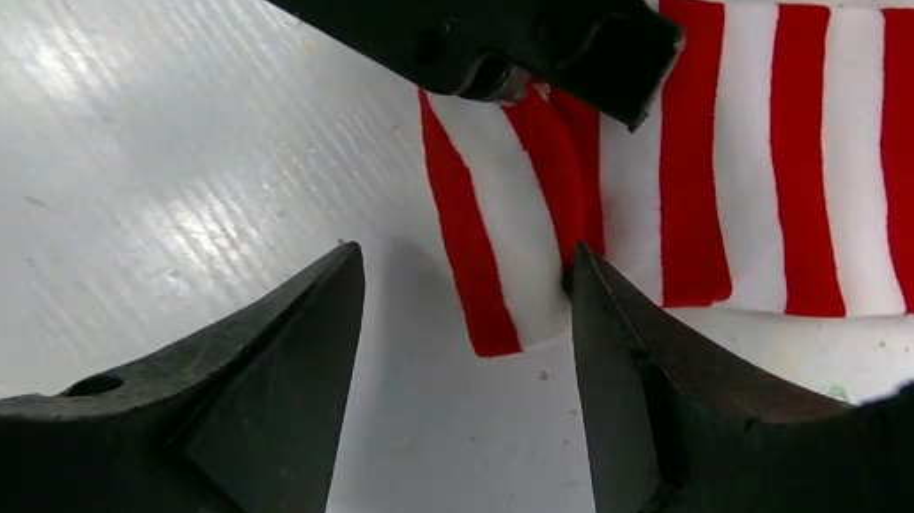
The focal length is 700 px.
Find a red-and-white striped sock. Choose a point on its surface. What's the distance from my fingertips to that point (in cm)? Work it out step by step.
Where the fingertips would meet: pixel (464, 265), depth ≈ 14.9 cm
Red-and-white striped sock: pixel (835, 163), depth ≈ 18.4 cm
Ahead = object depth - fingertip depth = 18.4 - 14.9 = 3.5 cm
Right of the fingertips ≈ 9.7 cm
Down from the fingertips ≈ -2.2 cm
Total distance = √(ahead² + right² + down²) = √(3.5² + 9.7² + (-2.2)²) = 10.5 cm
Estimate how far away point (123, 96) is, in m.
0.168
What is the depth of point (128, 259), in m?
0.167
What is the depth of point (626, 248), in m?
0.174
